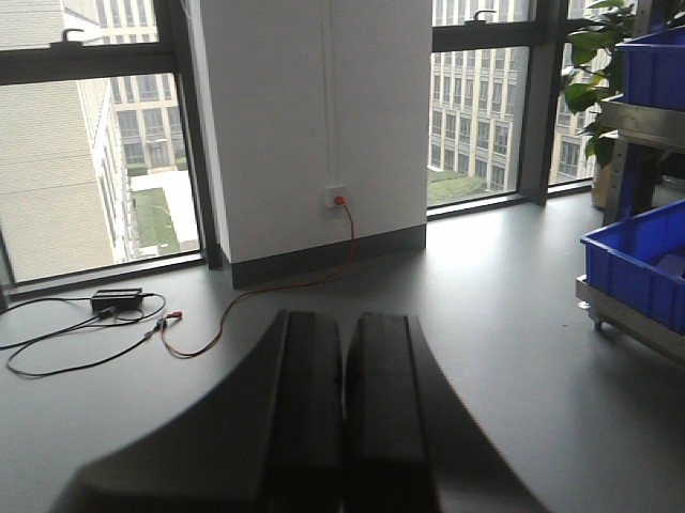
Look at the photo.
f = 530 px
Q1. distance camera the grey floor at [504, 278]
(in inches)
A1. Roughly 84.4 in from the viewpoint.

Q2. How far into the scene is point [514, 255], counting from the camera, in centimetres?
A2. Point [514, 255] sits about 232.9 cm away.

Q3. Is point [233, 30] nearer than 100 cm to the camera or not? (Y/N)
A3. N

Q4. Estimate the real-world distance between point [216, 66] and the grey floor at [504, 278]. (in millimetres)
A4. Somewhere around 1362 mm.

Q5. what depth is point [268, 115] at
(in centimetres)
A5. Close to 196.1 cm.

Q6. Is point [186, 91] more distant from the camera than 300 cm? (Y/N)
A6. N

